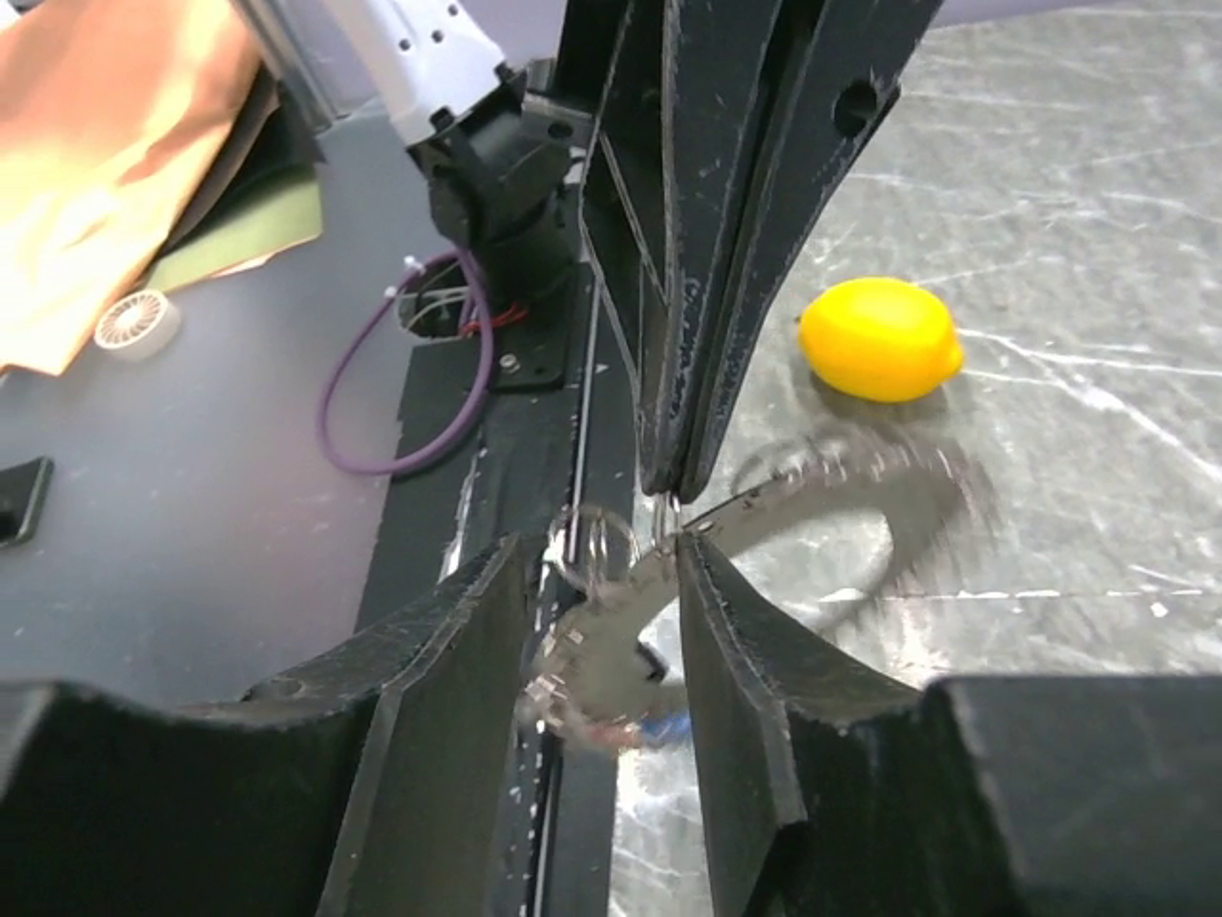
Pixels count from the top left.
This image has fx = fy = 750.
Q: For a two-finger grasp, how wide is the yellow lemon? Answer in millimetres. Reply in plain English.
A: About 76 millimetres across.
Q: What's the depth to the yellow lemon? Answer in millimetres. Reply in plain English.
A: Its depth is about 397 millimetres.
